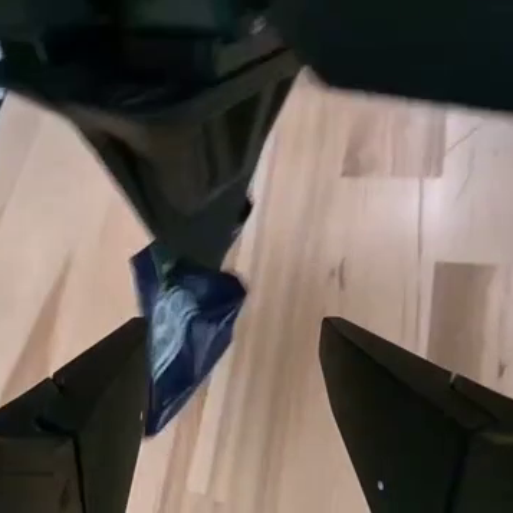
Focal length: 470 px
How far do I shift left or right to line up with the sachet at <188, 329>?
0.014 meters left, approximately.
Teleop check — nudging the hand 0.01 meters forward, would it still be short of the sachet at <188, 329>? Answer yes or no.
yes
